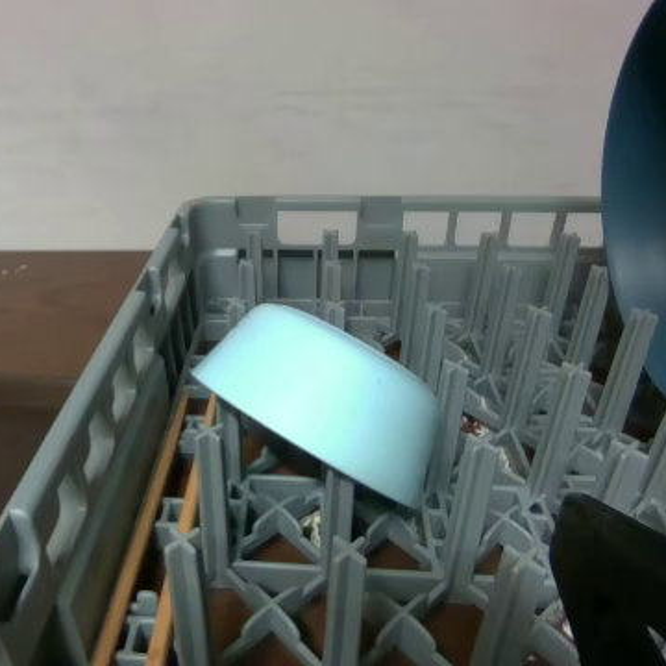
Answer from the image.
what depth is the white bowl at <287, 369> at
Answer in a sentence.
The white bowl at <287, 369> appears at a camera distance of 236 millimetres.
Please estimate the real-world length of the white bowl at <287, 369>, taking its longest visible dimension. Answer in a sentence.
Taking its longest dimension, the white bowl at <287, 369> measures about 99 millimetres.
